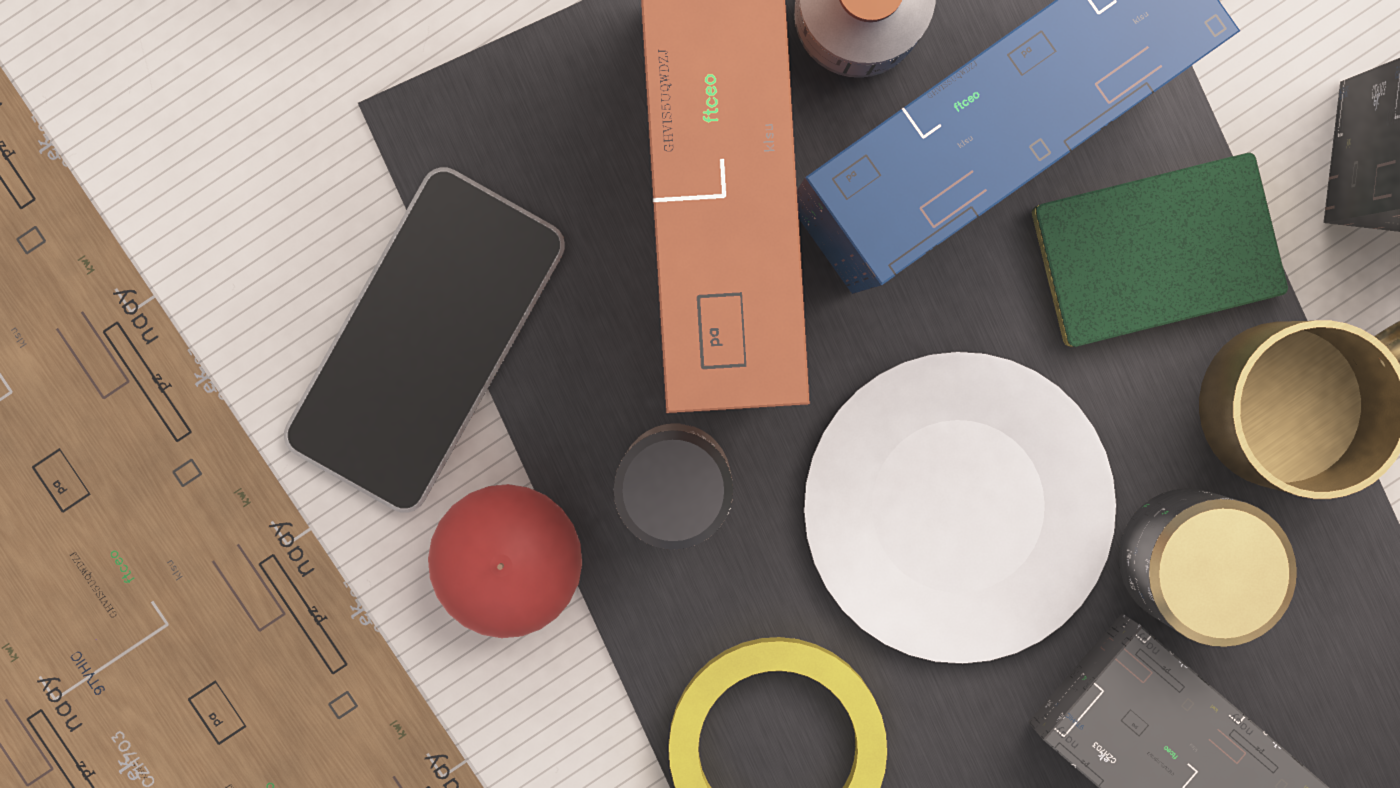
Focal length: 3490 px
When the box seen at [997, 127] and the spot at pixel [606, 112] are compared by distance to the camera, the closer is the box seen at [997, 127].
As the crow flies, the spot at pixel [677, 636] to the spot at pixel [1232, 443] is 28 cm.
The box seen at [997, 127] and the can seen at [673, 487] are 24 cm apart.
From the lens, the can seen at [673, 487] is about 155 cm away.
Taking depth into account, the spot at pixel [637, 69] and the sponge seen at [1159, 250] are 26 cm apart.
